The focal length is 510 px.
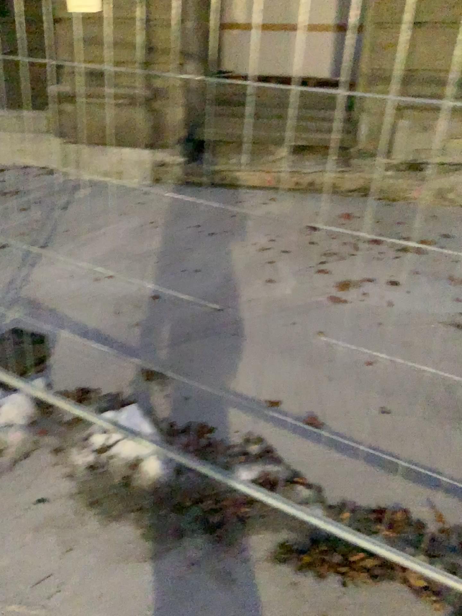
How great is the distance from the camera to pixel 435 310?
137 inches

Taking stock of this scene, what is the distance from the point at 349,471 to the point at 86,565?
3.40ft

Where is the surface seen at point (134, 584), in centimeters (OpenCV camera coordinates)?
(-29, 86, 155)

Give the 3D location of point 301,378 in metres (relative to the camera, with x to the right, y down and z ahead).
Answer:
(0.37, 0.40, 2.68)

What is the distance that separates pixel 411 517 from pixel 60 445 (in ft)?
4.55

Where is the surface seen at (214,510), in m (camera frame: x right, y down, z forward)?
(-0.06, 0.75, 1.82)

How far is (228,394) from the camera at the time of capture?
249cm

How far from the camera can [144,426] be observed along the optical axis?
7.14 ft

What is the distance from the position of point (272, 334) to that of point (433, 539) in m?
1.54

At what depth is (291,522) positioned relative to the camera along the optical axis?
70.4 inches

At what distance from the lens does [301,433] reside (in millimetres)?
2250

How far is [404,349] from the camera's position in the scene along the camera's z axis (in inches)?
119

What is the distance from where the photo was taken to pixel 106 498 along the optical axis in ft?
6.02

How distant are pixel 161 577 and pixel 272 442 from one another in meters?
0.76

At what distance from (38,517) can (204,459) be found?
0.63 metres

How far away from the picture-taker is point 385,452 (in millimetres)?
2164

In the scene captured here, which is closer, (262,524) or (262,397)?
(262,524)

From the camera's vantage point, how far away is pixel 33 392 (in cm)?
212

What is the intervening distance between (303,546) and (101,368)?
141 centimetres
